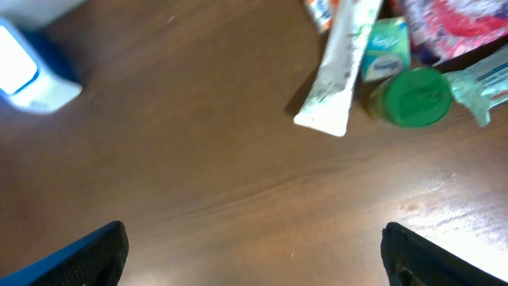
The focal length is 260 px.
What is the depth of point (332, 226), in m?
0.395
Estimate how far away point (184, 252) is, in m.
0.442
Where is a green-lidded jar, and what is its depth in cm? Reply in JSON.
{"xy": [409, 100], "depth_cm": 28.4}
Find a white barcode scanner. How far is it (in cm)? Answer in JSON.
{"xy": [40, 83], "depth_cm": 39.9}
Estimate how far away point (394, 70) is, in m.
0.335
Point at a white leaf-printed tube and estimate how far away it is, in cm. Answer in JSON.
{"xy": [323, 114], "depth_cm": 35.8}
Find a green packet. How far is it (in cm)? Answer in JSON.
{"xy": [386, 58], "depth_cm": 33.5}
